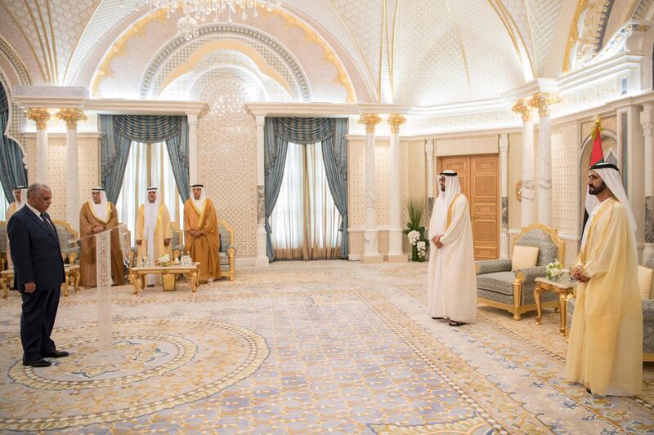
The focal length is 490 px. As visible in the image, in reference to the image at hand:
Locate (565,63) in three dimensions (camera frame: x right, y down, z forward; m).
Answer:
(4.11, -2.67, 8.44)

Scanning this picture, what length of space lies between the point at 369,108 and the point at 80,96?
5743 mm

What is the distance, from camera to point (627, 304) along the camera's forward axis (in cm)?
339

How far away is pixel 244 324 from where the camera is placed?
552 centimetres

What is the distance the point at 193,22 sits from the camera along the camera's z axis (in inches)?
229

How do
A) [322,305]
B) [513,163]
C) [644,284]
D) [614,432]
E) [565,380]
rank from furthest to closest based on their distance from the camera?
[513,163] > [322,305] > [644,284] > [565,380] > [614,432]

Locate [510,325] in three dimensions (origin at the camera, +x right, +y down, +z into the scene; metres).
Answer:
(2.04, 1.20, 5.42)

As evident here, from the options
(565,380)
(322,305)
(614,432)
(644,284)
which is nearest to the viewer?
(614,432)

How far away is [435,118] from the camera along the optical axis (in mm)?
10969

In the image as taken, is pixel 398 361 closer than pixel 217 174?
Yes

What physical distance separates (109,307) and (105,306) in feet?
0.12

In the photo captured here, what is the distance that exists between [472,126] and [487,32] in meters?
1.92

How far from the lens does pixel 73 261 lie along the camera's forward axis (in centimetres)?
782

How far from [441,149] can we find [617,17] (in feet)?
13.6

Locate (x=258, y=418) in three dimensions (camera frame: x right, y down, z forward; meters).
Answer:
(-0.44, 1.30, 3.17)

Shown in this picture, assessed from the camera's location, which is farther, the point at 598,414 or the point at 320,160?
the point at 320,160

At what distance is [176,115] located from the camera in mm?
10266

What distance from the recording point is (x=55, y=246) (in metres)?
4.43

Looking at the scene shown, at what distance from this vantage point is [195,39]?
10305 mm

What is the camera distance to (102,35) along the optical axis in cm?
980

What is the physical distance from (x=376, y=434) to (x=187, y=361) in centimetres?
202

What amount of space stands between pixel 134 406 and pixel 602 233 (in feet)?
11.5
